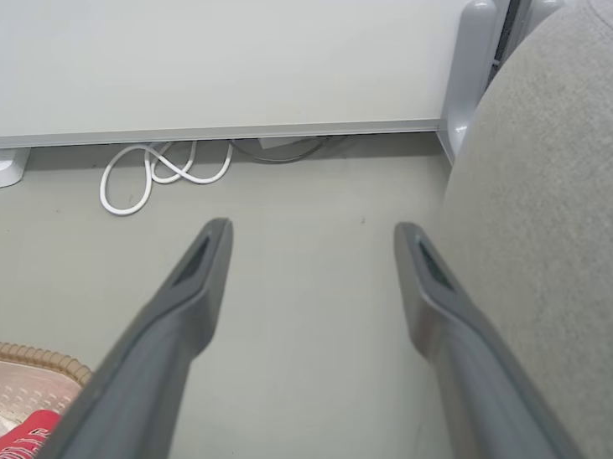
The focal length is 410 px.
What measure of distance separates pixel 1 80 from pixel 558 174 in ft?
2.097

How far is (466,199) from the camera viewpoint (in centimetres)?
28.9

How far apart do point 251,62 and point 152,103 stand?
151mm

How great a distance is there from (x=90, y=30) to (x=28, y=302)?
0.333m

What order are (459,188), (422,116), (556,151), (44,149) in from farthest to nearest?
(44,149) → (422,116) → (459,188) → (556,151)

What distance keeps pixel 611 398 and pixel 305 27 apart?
462 millimetres

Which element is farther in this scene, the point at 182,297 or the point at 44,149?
the point at 44,149

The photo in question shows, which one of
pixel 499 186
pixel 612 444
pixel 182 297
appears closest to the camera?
pixel 182 297

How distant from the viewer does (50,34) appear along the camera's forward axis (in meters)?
0.481

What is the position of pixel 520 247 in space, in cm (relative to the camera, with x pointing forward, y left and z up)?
(20.5, -10.8, -0.9)

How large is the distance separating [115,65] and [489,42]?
0.466 metres

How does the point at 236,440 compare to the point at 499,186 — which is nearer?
the point at 499,186

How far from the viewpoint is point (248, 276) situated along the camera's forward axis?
0.507m

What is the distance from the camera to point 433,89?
537 millimetres

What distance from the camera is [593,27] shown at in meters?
0.196

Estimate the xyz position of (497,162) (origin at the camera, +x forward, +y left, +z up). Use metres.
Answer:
(0.239, -0.113, 0.040)

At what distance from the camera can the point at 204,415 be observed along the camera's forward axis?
40.1 cm

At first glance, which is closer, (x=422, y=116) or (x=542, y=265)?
(x=542, y=265)

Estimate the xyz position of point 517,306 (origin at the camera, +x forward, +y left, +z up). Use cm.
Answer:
(20.4, -10.5, -3.9)

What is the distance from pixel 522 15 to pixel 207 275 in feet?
1.775

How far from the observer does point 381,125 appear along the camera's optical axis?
0.578m

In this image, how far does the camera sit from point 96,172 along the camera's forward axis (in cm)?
65.6

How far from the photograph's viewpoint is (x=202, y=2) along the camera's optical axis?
454 mm
